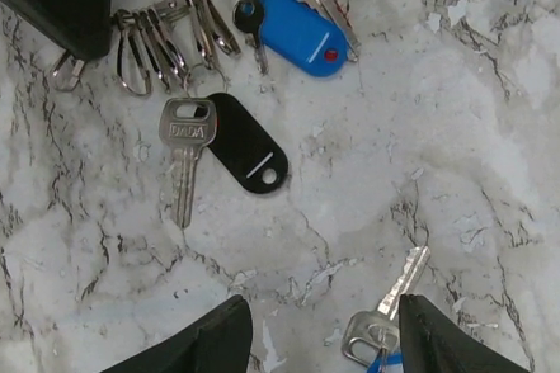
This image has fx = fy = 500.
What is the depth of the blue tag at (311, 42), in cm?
21.0
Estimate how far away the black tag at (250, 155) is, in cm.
20.7
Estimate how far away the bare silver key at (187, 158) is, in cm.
20.9
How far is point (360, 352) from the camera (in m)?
0.19
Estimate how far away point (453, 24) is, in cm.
21.1
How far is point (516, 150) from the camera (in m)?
0.20
